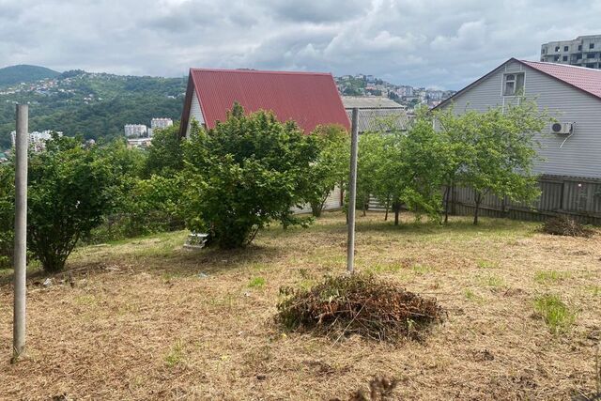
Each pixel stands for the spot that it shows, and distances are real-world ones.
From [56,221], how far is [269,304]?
4950 millimetres

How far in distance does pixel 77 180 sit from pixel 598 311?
800cm

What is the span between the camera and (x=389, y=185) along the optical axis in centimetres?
1436

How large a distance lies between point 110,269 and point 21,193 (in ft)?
16.7

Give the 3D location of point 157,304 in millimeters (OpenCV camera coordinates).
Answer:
(-1800, 1310, 6266)

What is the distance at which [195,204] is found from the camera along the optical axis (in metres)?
9.41

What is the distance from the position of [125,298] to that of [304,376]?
358cm

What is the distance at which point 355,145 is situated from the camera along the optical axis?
267 inches

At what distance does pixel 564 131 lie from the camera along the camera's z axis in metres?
18.0

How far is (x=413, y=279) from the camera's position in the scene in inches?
278

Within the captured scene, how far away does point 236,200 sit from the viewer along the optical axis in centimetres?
931

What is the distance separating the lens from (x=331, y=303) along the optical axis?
495 centimetres

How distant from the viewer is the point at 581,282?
6902mm

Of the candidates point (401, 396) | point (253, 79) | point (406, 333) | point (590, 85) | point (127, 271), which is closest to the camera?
point (401, 396)

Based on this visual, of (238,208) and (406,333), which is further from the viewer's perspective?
(238,208)

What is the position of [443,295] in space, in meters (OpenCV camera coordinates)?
(1.76, 1.16, 6.11)

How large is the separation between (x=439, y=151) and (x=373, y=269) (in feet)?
23.4

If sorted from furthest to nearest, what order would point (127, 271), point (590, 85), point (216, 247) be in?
point (590, 85) > point (216, 247) > point (127, 271)

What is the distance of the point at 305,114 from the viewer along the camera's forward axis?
1089 inches

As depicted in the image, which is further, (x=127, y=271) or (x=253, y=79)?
(x=253, y=79)

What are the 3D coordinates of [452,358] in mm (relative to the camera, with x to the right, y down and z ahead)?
(1299, 1351, 4270)

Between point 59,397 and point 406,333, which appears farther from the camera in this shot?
point 406,333

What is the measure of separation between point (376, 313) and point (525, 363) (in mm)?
1369
